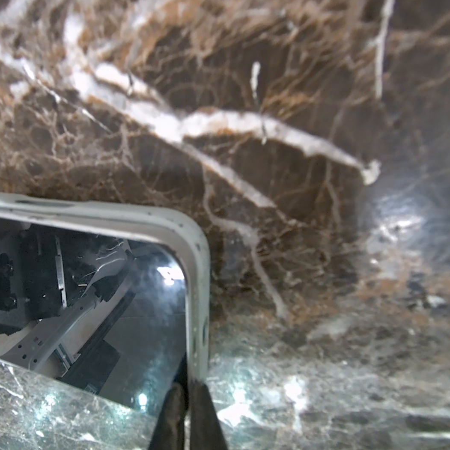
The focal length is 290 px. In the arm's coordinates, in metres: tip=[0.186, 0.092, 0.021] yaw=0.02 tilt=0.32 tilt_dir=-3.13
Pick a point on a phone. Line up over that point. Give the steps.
Phone: pixel (66, 289)
Going straight down, the gripper lands at: (198, 360)
Offset right in the image ≈ -0.046 m
Offset up in the image ≈ 0.026 m
Image right, in the arm's axes = (cos(yaw), sin(yaw)) = (cos(0.02), sin(0.02)) = (1.000, 0.020)
Image up, in the arm's axes = (-sin(yaw), cos(yaw)) = (-0.020, 1.000)
Move = offset right · image right + offset up · image up = -0.046 · (1.000, 0.020) + 0.026 · (-0.020, 1.000) = (-0.047, 0.025) m
Goal = tip + move = (0.186, 0.092) + (-0.047, 0.025) = (0.139, 0.117) m
Distance to move = √((-0.047)² + 0.025²) = 0.053 m
Lined up before the move (within 0.02 m)? 0.053 ≥ 0.02, so no
